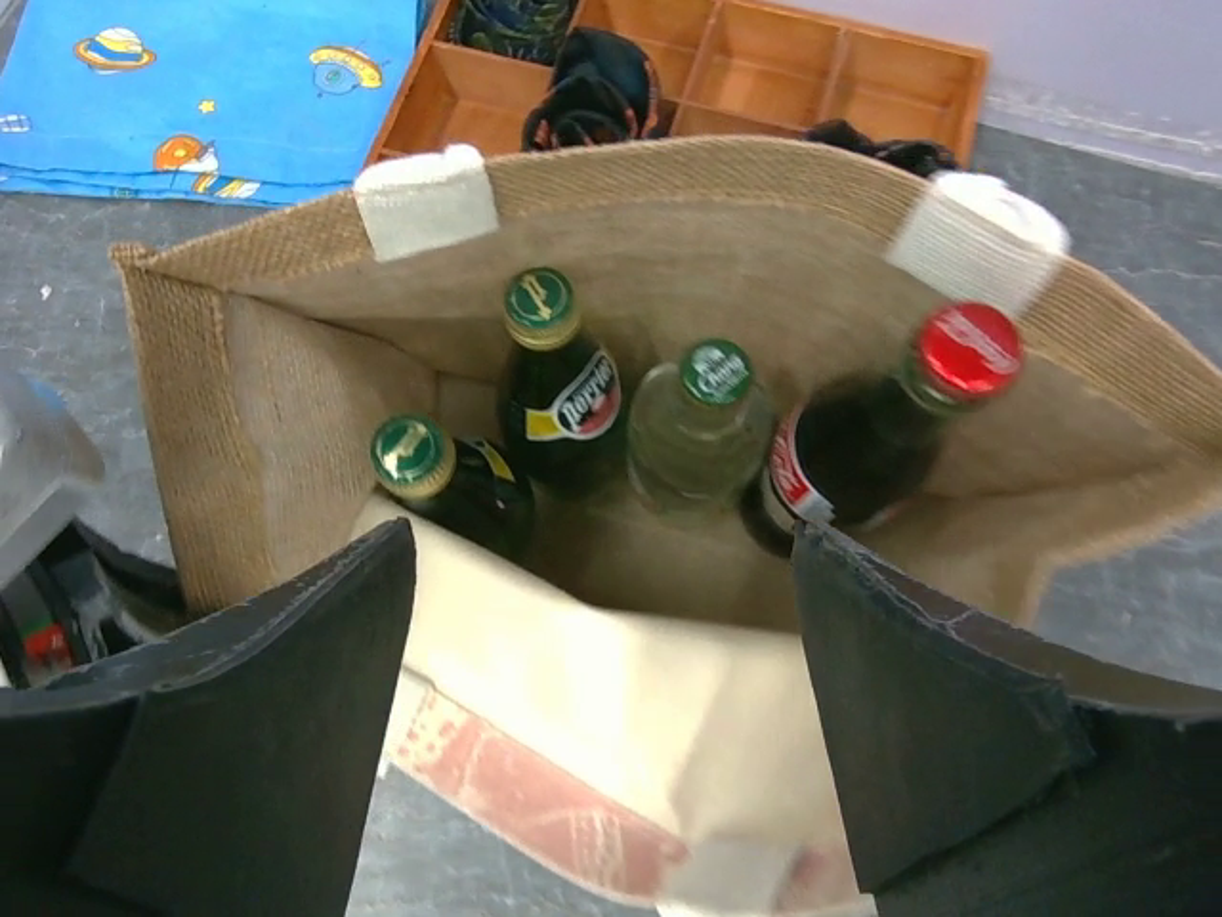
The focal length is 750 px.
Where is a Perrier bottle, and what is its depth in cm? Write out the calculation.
Position in the image: (562, 396)
Endpoints: (501, 382), (619, 382)
Size in the image = 619 - 501 = 118 px
Actual size ≈ 5.2 cm
Distance from the camera = focal length · actual size / size in the image = 750 · 5.2 / 118 = 33.1 cm
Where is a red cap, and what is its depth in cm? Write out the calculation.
Position in the image: (969, 344)
Endpoints: (923, 361), (1019, 337)
Size in the image = √((1019 - 923)² + (361 - 337)²) = 99 px
Actual size ≈ 2.6 cm
Distance from the camera = focal length · actual size / size in the image = 750 · 2.6 / 99 = 19.7 cm
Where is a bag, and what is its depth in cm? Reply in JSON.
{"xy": [608, 702], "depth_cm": 26.7}
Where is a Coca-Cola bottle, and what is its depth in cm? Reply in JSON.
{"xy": [854, 453], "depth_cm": 26.7}
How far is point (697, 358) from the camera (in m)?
0.276
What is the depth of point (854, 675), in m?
0.114
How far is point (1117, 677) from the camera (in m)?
0.076
